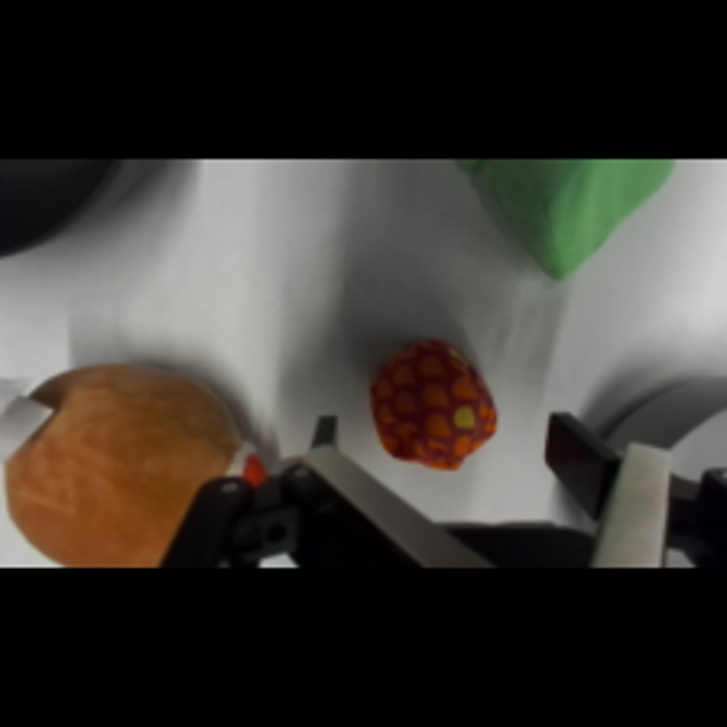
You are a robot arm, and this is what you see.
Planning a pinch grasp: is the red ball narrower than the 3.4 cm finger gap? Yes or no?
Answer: No
